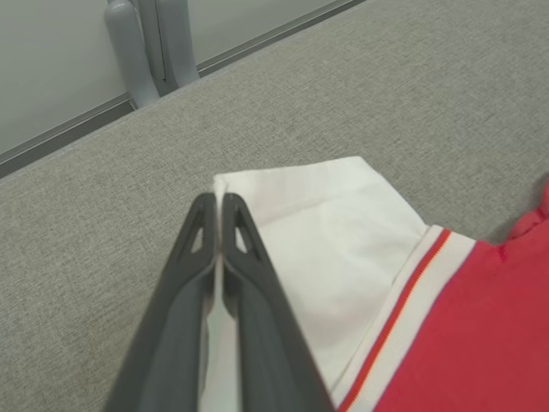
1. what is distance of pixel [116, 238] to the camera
Approximately 18.5 cm
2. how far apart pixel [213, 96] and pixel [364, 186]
Approximately 11.0 cm
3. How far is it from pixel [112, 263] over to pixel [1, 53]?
Approximately 34.7 cm
